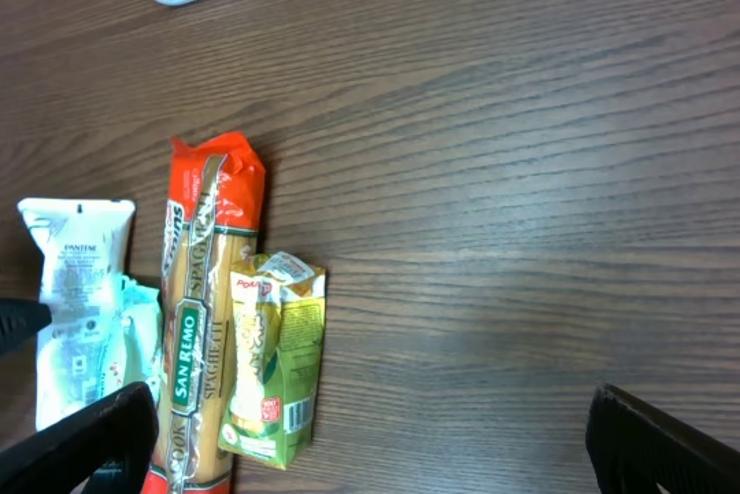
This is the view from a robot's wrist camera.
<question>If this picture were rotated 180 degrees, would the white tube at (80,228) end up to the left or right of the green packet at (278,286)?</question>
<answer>Right.</answer>
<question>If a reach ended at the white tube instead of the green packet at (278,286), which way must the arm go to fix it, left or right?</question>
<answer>Right.</answer>
